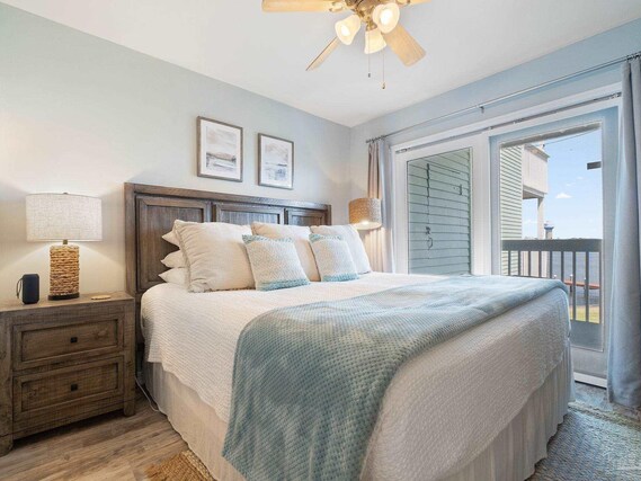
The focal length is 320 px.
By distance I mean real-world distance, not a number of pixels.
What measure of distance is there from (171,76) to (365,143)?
7.50ft

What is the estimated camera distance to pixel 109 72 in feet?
7.52

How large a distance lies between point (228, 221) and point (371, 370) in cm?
229

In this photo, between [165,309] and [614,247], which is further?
[614,247]

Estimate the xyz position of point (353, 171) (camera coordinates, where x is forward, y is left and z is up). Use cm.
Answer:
(416, -41, 89)

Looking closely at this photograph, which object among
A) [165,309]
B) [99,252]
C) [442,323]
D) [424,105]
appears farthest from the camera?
[424,105]

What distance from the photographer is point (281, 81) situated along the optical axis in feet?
9.70

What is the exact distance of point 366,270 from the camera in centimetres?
294

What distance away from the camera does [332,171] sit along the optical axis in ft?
13.1

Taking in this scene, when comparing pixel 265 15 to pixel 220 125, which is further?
pixel 220 125

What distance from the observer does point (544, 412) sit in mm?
1610

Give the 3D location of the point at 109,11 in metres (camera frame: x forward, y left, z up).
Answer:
(2.00, 1.37, 1.48)

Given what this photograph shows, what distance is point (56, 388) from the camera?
1660mm

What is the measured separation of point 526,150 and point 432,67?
1147 mm

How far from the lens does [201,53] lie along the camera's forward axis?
8.14 feet

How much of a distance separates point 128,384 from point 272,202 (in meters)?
1.90

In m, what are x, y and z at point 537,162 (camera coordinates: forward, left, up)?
(2.93, -1.92, 0.69)

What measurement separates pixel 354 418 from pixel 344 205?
3.51 meters

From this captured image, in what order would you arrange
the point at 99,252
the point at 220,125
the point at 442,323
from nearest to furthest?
the point at 442,323
the point at 99,252
the point at 220,125

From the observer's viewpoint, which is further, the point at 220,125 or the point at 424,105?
the point at 424,105

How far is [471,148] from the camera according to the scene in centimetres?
319

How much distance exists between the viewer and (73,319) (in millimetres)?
1704

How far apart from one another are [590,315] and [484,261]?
2.82 feet
